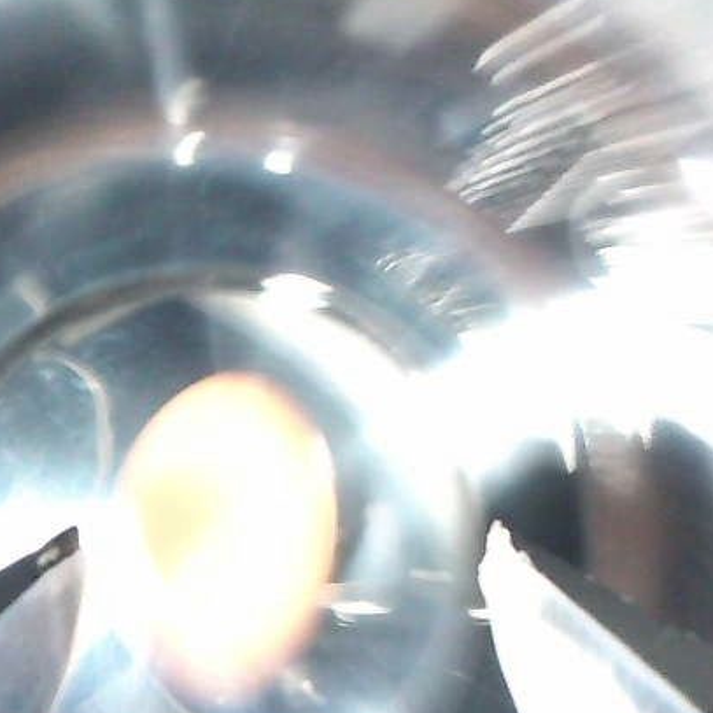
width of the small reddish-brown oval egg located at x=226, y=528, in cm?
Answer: Just about 5.6 cm.
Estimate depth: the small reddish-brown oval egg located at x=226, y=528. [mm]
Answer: The camera is 200 mm from the small reddish-brown oval egg located at x=226, y=528.
